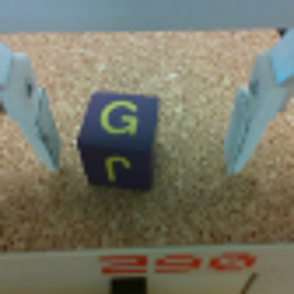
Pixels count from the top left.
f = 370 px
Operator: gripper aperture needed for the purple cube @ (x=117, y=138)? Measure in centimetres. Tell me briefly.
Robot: Approximately 3.3 centimetres.
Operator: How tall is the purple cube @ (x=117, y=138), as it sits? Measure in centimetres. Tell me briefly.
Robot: It's 4.0 centimetres tall.
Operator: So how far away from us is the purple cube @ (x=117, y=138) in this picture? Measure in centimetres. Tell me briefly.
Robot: Close to 16.6 centimetres.
